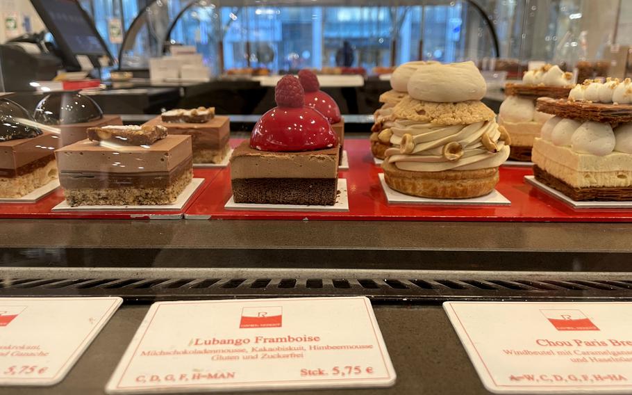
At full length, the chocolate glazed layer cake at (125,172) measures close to 2.8 in.
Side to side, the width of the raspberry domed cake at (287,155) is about 2.1 in.
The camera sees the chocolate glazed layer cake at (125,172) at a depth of 14.2 in.
